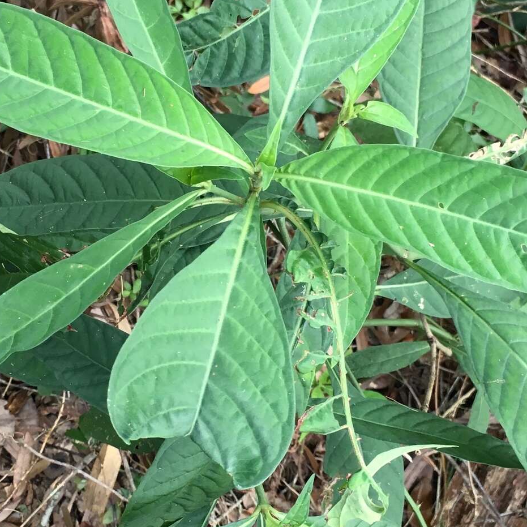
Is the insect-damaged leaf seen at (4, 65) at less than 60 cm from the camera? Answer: Yes.
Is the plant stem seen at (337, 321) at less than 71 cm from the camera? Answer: Yes.
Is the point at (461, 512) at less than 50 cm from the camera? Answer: No.
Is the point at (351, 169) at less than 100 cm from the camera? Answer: Yes.
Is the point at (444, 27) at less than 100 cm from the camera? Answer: Yes.
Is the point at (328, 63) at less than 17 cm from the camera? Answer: No.
